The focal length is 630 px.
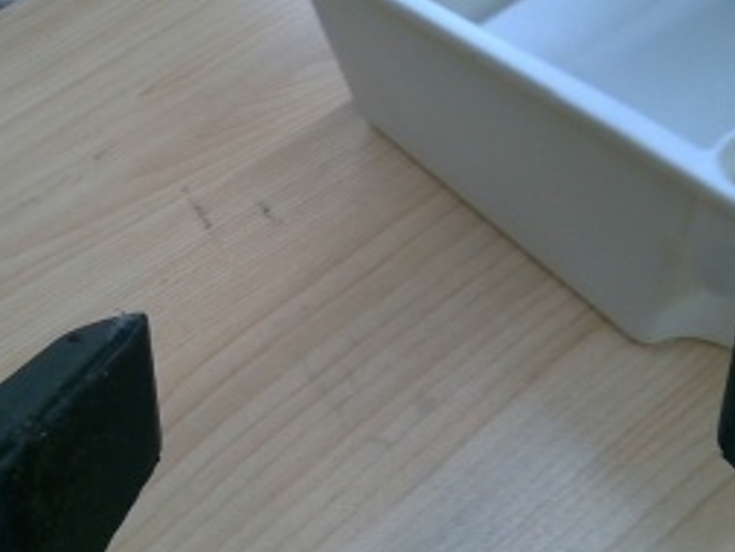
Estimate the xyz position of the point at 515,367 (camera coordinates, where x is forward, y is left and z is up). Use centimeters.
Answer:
(16.8, -4.0, -2.5)

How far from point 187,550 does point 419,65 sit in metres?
0.140

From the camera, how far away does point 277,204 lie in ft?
0.758

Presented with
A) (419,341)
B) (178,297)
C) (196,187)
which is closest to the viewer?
(419,341)

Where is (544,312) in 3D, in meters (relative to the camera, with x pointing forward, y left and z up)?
(0.176, -0.049, -0.010)

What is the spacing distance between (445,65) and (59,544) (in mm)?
127

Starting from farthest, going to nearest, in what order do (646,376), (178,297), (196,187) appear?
(196,187)
(178,297)
(646,376)

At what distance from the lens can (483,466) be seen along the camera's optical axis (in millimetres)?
154

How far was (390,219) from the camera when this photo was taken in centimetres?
21.2

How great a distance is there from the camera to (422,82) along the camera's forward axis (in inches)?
6.84

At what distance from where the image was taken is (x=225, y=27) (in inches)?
12.60

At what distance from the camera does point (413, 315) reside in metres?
0.187

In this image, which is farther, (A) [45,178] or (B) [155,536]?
(A) [45,178]

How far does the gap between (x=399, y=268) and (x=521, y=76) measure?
87 mm

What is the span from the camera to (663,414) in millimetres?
150

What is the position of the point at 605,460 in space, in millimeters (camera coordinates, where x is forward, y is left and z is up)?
(147, -57, -44)

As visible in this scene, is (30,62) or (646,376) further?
(30,62)

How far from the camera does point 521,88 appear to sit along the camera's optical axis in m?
0.127

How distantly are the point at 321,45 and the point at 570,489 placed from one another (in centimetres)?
22.1

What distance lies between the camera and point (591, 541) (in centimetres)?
13.7

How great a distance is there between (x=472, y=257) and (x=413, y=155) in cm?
4.8

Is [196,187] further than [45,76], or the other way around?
[45,76]

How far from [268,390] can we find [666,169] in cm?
12.4
